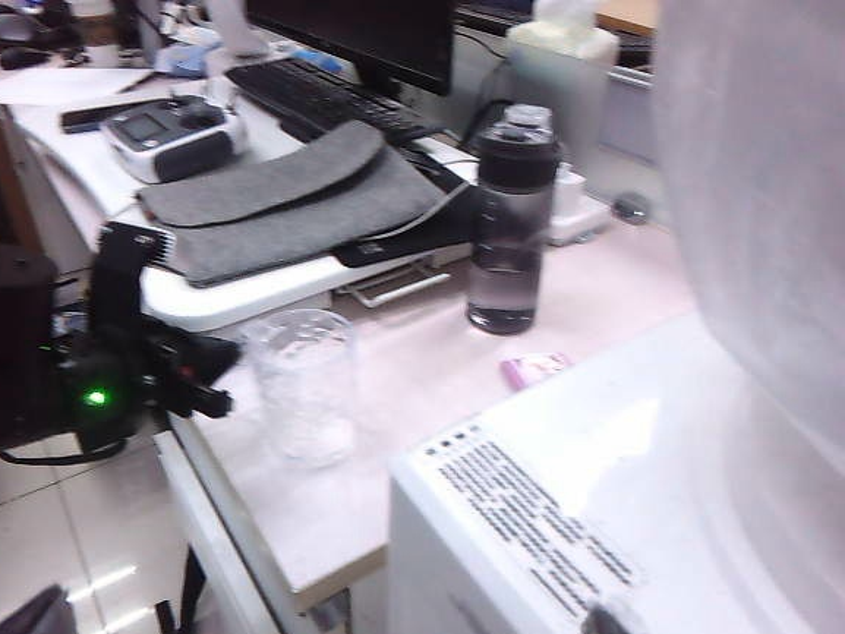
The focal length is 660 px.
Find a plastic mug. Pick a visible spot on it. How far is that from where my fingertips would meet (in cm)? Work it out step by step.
Where the fingertips would meet: at (322, 608), depth: about 9.6 cm
Plastic mug: at (315, 418), depth: about 48.6 cm
Forward = object depth - fingertip depth = 48.6 - 9.6 = 39.0 cm
Right of the fingertips: about -4.2 cm
Down from the fingertips: about 1.3 cm
Straight-line distance = sqrt(forward^2 + right^2 + down^2) = sqrt(39.0^2 + (-4.2)^2 + 1.3^2) = 39.2 cm
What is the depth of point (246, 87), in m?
1.002
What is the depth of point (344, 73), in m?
1.057
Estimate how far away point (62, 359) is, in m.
0.399
